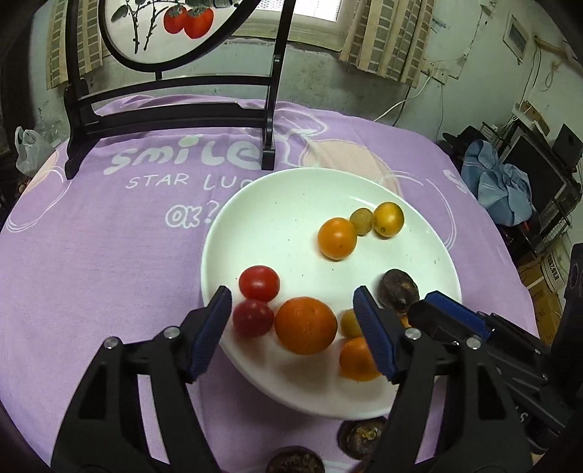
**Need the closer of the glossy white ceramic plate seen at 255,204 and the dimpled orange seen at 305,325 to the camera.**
The dimpled orange is in front.

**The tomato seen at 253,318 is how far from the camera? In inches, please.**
Estimated at 5.3in.

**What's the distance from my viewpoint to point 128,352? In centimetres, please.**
Maybe 6.2cm.

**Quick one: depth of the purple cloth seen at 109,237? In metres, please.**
Roughly 0.177m from the viewpoint.

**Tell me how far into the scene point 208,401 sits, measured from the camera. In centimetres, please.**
Its depth is about 11.8cm.

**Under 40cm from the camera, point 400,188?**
Yes

